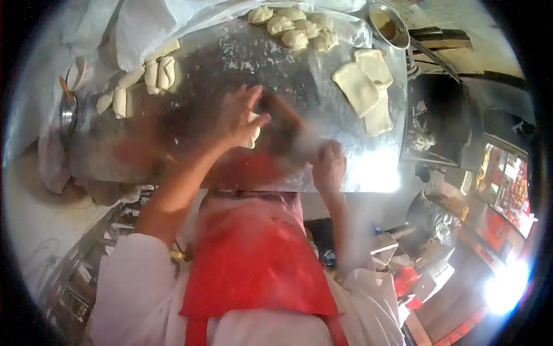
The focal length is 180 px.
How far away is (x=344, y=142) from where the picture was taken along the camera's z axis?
0.494 meters

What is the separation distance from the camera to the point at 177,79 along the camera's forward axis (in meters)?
0.384

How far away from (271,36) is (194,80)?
0.800ft

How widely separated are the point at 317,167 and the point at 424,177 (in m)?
1.907

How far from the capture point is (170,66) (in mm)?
340

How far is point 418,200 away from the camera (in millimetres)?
1515

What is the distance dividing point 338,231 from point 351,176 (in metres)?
0.206

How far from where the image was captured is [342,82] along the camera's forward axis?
432mm

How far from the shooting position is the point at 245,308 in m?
0.155

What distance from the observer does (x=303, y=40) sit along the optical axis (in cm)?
35.2

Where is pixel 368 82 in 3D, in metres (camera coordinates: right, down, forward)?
(0.294, -0.285, 0.427)

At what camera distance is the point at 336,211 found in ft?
1.360

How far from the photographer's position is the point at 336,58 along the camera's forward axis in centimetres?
41.2

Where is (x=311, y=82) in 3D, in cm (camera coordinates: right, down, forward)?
(10.7, -25.5, 43.0)

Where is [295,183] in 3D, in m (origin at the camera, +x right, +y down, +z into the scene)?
(0.069, 0.024, 0.515)
